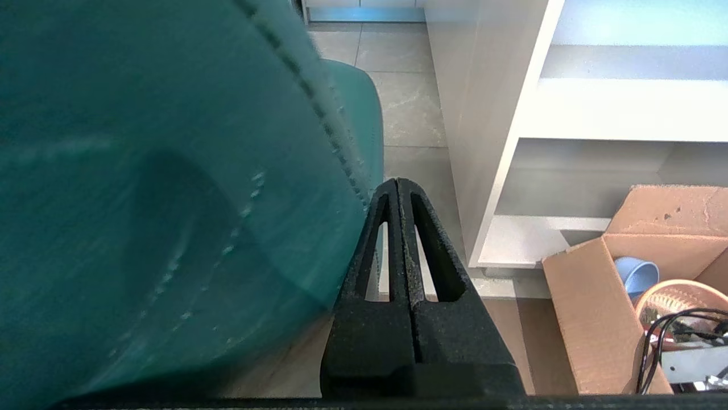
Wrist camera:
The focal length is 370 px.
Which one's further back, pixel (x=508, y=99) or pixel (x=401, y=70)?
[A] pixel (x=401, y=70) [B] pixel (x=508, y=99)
A

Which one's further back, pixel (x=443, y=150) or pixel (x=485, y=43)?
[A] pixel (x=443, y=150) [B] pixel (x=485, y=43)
A

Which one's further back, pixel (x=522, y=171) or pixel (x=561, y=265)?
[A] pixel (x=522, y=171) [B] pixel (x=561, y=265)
A

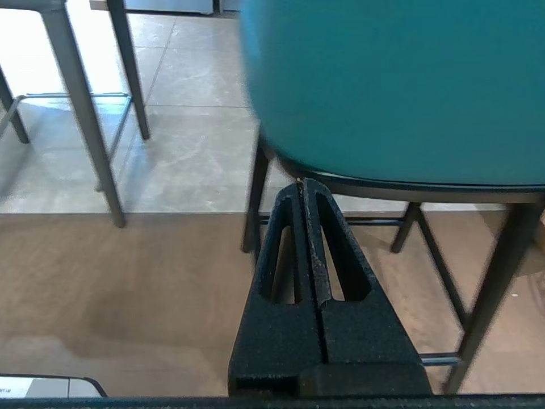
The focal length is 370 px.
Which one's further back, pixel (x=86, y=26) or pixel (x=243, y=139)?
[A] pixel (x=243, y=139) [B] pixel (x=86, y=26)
B

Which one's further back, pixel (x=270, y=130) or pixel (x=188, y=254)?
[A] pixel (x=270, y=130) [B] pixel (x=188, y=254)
B

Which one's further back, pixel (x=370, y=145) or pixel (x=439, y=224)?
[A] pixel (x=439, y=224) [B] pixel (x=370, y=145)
A

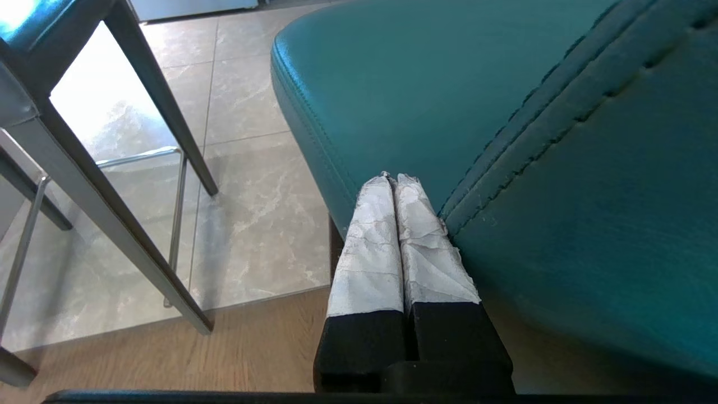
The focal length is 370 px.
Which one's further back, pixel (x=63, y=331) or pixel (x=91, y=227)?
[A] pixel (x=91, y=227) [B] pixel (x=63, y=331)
A

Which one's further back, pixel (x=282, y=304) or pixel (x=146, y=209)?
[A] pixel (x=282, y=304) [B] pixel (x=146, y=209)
B

